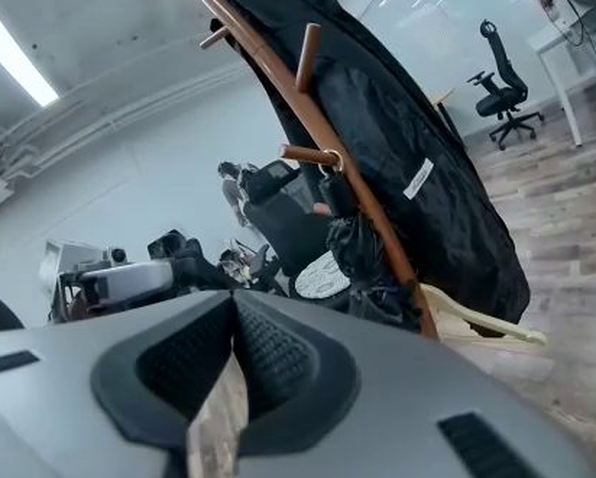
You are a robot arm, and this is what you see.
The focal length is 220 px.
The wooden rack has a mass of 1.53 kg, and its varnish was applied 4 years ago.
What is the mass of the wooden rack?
The wooden rack has a mass of 1.53 kg.
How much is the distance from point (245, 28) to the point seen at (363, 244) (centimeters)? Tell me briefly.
Roughly 37.2cm in a straight line.
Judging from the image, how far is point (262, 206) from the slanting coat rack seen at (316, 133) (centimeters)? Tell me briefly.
About 120.9cm, straight-line.
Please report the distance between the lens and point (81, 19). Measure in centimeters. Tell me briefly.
Roughly 82.3cm.
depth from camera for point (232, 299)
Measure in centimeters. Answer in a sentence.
The depth is 10.3cm.
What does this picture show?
A gripper's view of a tilted room with a brown wooden rack holding black items, office chairs, a cluttered area by a pale wall and a wood-look floor.
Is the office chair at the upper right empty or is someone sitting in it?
Empty
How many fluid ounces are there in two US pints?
There are 32 US fluid ounces in two US pints.
